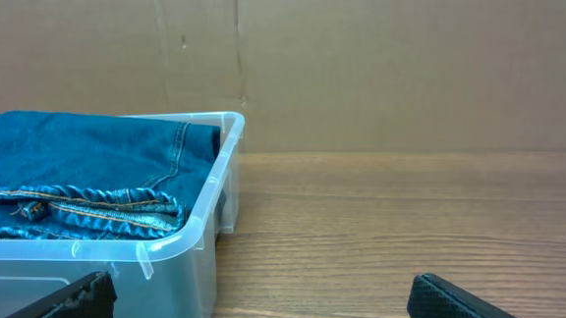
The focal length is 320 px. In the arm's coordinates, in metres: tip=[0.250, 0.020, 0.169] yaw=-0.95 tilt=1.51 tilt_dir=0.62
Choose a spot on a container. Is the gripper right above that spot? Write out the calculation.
Container: pixel (7, 271)
Spot straight below the gripper: below the picture
Gap right in the picture ≈ -0.173 m
Gap up in the picture ≈ 0.087 m
Picture right, in the arm's axes = (cos(yaw), sin(yaw)) = (cos(-0.95), sin(-0.95)) = (0.582, -0.813)
Picture up, in the arm's axes = (-sin(yaw), cos(yaw)) = (0.813, 0.582)
Move = gap right · picture right + gap up · picture up = -0.173 · (0.582, -0.813) + 0.087 · (0.813, 0.582) = (-0.030, 0.191) m
Target = tip + move = (0.250, 0.020) + (-0.030, 0.191) = (0.220, 0.211) m
Distance to move = √((-0.030)² + 0.191²) = 0.193 m
Lined up (within 0.02 m)? 0.193 ≥ 0.02, so no
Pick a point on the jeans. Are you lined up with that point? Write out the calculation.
Jeans: pixel (62, 176)
Spot straight below the gripper: below the picture
Gap right in the picture ≈ -0.187 m
Gap up in the picture ≈ 0.188 m
Picture right, in the arm's axes = (cos(yaw), sin(yaw)) = (cos(-0.95), sin(-0.95)) = (0.582, -0.813)
Picture up, in the arm's axes = (-sin(yaw), cos(yaw)) = (0.813, 0.582)
Move = gap right · picture right + gap up · picture up = -0.187 · (0.582, -0.813) + 0.188 · (0.813, 0.582) = (0.044, 0.261) m
Target = tip + move = (0.250, 0.020) + (0.044, 0.261) = (0.294, 0.281) m
Distance to move = √(0.044² + 0.261²) = 0.265 m
Lined up (within 0.02 m)? 0.265 ≥ 0.02, so no
